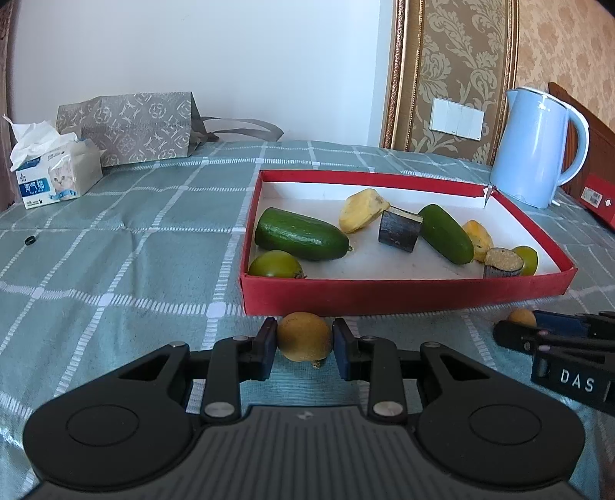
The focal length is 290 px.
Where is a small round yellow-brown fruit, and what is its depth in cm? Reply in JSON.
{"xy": [304, 337], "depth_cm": 13.6}
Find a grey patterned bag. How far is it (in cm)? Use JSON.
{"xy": [133, 127], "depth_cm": 39.7}
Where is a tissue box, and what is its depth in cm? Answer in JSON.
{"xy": [67, 170], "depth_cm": 29.3}
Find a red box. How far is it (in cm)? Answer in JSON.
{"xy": [265, 295], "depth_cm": 16.6}
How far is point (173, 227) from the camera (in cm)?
26.6
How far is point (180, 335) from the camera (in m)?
0.162
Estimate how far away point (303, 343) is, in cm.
13.5
